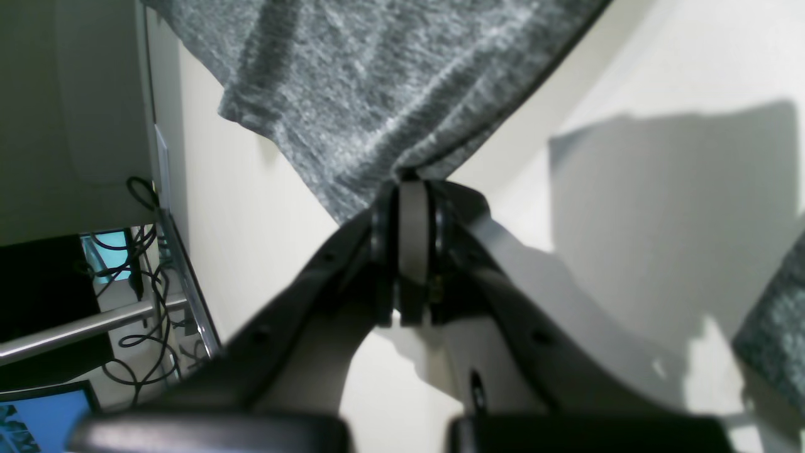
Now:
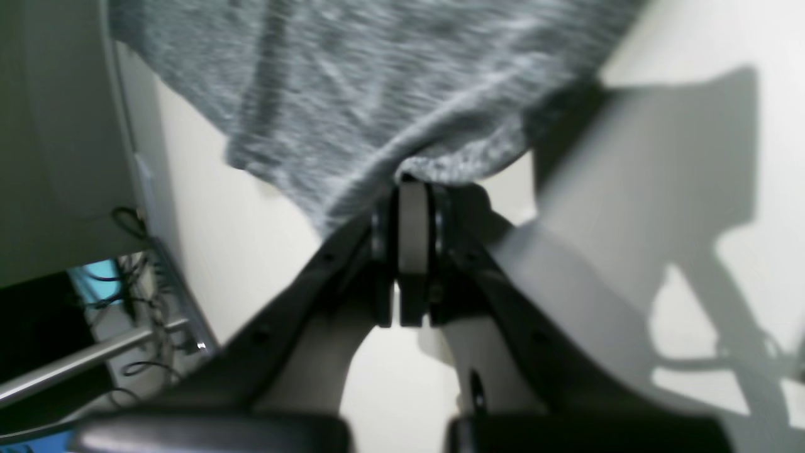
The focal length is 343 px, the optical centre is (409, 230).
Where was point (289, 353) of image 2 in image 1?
on the gripper
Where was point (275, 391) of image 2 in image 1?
on the gripper
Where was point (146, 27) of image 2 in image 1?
out of view
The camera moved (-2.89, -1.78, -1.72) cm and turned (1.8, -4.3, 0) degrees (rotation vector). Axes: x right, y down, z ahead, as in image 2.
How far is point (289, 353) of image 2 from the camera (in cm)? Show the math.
Same point in image 1: it moves with the camera, so can't triangulate
Depth ≈ 5.9 cm
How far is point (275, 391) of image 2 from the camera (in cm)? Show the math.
Same point in image 1: it moves with the camera, so can't triangulate
Depth ≈ 5.5 cm
